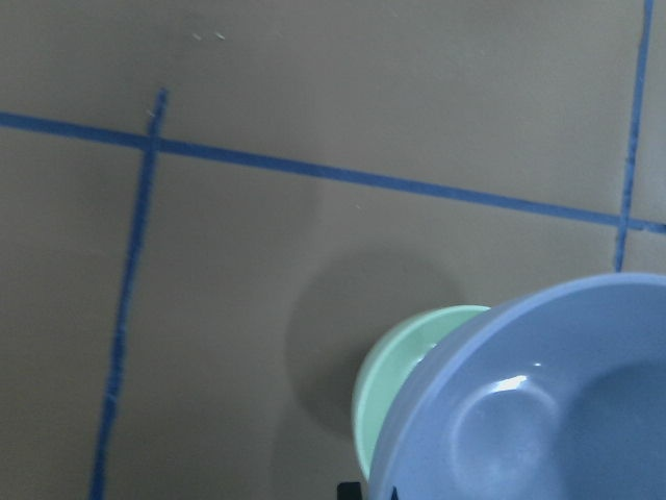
Looking at point (569, 226) and point (46, 33), what sits nearer the lens is point (46, 33).
Looking at point (560, 67) and point (173, 34), what sits nearer the lens is point (173, 34).
The camera is separated from point (310, 384) by 36.0 cm.
The depth of point (295, 135) is 35.4 cm.
